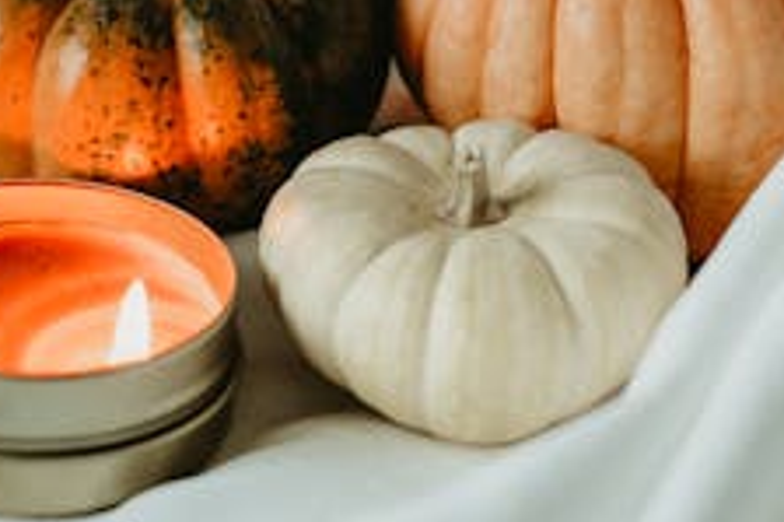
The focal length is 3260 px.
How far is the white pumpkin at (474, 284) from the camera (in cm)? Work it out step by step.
Opposite edges: (261, 270), (688, 270)
Real span ≈ 6.8 cm
Apparent span = 688 − 261 = 427 px
Distance = focal length × real span ÷ apparent span = 3260 × 6.8 ÷ 427 = 51.9 cm
